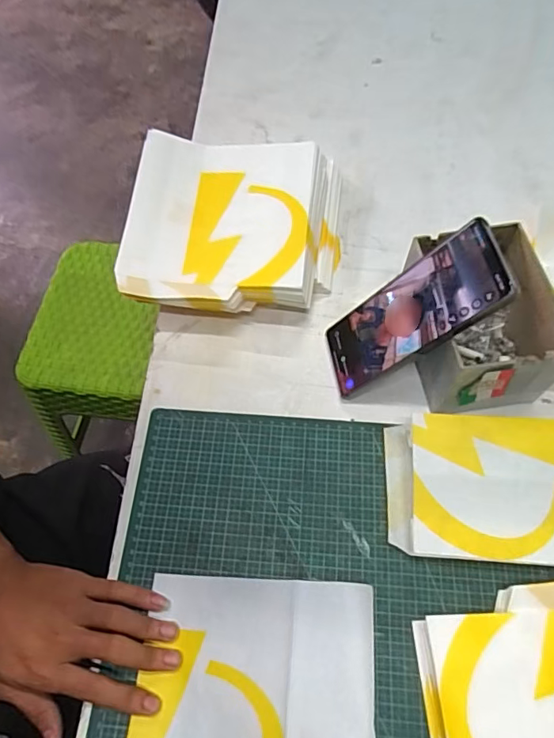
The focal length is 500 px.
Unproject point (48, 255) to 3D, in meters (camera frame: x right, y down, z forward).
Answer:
(-0.692, -0.335, 1.541)

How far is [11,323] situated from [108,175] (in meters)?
0.67

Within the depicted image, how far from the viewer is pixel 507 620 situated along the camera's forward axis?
34.4cm

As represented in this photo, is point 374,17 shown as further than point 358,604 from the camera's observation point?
Yes

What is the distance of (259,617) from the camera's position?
1.116ft

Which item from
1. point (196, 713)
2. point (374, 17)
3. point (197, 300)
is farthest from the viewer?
point (374, 17)

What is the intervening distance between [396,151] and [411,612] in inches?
20.76

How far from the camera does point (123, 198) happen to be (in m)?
1.74

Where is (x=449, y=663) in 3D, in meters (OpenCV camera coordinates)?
(0.120, 0.205, 0.333)

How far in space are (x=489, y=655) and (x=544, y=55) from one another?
0.77 meters

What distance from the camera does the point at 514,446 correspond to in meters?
0.40

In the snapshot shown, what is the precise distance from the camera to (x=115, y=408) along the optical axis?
72.5cm

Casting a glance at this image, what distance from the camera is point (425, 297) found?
41.6 centimetres

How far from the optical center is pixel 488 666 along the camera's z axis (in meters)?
0.33

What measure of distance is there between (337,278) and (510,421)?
0.23 metres

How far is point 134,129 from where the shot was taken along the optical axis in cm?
185.4

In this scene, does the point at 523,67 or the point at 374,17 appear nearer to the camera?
the point at 523,67

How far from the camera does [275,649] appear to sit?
0.33 meters

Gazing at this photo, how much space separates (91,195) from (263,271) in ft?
5.04

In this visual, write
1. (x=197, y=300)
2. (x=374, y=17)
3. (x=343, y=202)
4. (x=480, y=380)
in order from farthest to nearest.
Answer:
(x=374, y=17) → (x=343, y=202) → (x=197, y=300) → (x=480, y=380)

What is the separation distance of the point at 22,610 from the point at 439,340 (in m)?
0.37

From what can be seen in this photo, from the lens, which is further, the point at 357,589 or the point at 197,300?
the point at 197,300

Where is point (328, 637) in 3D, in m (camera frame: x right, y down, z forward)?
(0.034, 0.180, 0.319)
